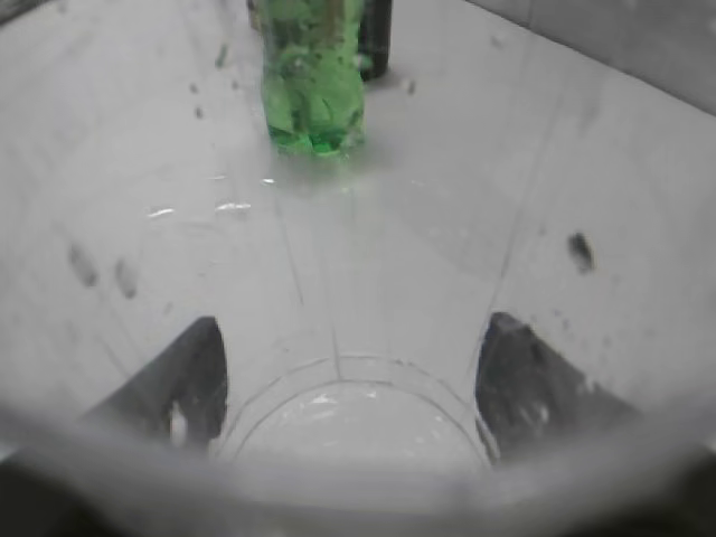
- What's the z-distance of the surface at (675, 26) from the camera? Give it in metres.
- 0.389 m.
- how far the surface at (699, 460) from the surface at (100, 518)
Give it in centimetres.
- 7.3 cm.
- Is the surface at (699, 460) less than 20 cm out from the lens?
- Yes.
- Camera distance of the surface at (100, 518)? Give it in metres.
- 0.062 m.
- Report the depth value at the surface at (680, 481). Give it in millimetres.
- 65 mm.
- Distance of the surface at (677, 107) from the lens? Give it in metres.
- 0.357 m.
